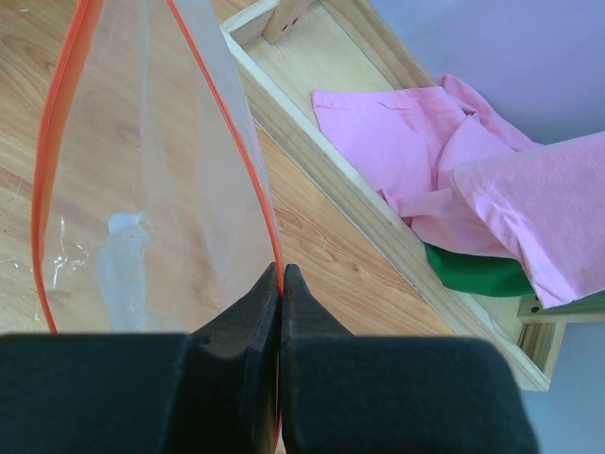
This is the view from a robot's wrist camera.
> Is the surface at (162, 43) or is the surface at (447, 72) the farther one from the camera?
surface at (447, 72)
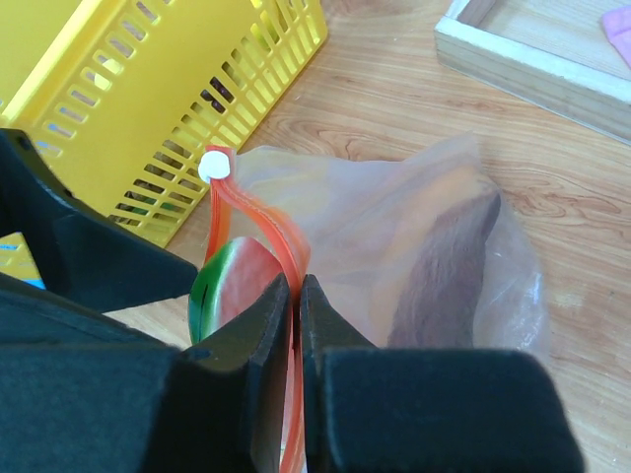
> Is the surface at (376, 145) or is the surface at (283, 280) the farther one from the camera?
surface at (376, 145)
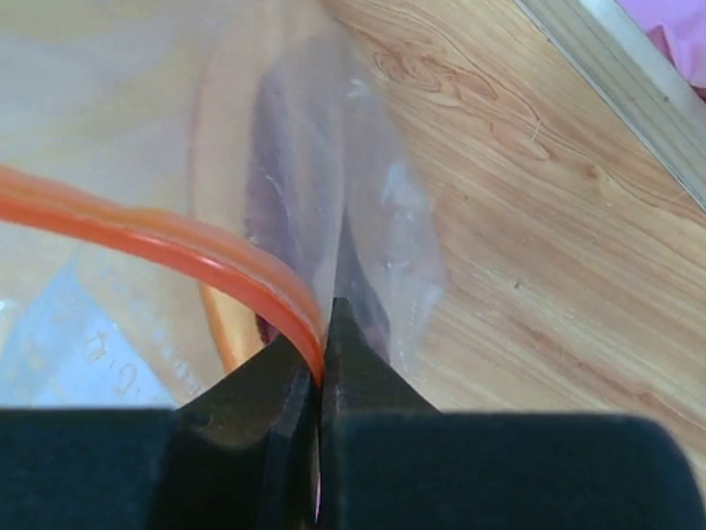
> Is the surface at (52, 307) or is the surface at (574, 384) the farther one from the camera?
surface at (574, 384)
